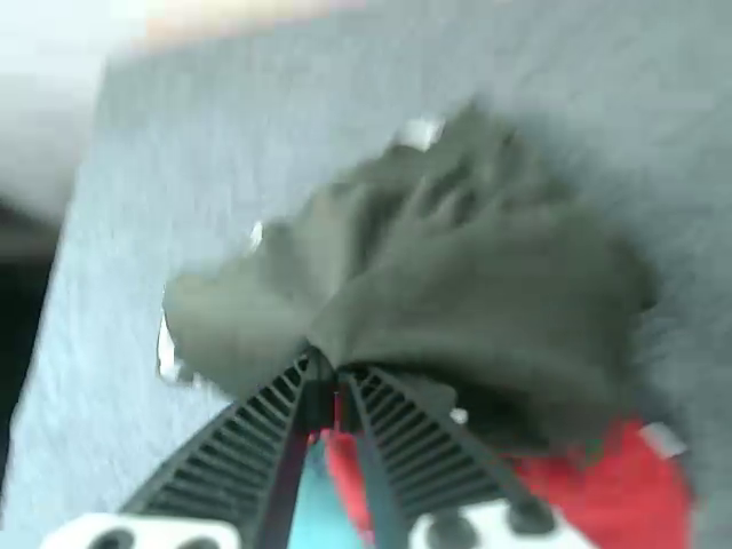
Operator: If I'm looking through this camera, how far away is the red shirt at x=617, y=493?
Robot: Approx. 0.196 m
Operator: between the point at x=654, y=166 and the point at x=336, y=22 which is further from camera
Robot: The point at x=336, y=22
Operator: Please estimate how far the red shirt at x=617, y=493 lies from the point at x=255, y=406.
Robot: Approx. 0.158 m
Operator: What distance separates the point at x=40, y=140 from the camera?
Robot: Approx. 0.697 m
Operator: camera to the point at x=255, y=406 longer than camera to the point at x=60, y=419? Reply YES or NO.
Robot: NO
